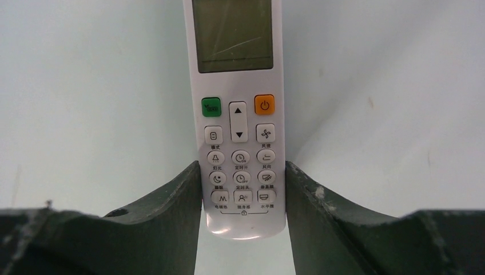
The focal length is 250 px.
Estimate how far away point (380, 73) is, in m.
0.142
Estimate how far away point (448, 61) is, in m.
0.140
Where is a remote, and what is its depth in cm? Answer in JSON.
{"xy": [233, 27], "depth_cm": 11.3}
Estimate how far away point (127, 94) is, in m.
0.143
